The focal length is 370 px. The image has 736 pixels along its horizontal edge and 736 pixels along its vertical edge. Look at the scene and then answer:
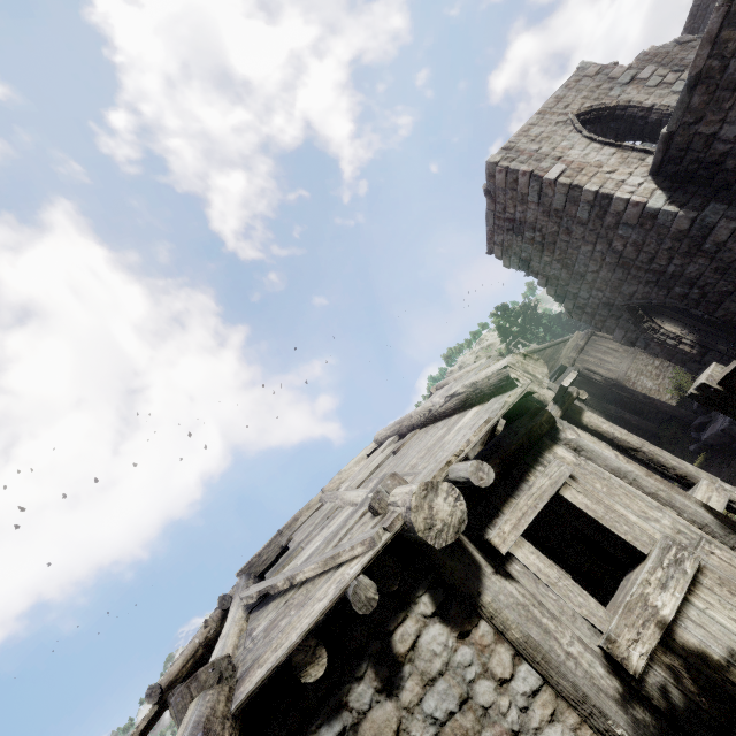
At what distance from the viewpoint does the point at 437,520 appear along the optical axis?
3367 mm

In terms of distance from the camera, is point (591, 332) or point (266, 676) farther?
point (591, 332)

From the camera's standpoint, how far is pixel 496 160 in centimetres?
1231

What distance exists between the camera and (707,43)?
7.75m

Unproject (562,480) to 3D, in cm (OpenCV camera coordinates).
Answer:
(226, 130, 426)

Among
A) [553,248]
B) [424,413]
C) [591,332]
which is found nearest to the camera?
[424,413]

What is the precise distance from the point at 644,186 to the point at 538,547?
1011 cm

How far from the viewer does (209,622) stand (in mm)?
7918

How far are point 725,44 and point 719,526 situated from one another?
9917mm

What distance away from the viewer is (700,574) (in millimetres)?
3604

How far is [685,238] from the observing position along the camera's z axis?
991 cm

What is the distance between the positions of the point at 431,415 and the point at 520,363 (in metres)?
2.39

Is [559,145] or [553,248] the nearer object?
[559,145]

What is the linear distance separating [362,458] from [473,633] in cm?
644

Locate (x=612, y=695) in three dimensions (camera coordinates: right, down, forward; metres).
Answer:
(1.93, 2.59, 2.91)

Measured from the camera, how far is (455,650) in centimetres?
334

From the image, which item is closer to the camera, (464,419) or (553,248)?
(464,419)

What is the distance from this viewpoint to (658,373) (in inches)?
765

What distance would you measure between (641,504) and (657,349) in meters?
12.3

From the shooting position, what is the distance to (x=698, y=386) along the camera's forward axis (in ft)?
11.7

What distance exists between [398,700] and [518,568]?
1.65m

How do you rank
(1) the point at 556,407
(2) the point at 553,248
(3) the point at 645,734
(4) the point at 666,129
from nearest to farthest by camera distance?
(3) the point at 645,734 → (1) the point at 556,407 → (4) the point at 666,129 → (2) the point at 553,248

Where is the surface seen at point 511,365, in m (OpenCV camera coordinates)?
(1.78, -0.04, 4.59)
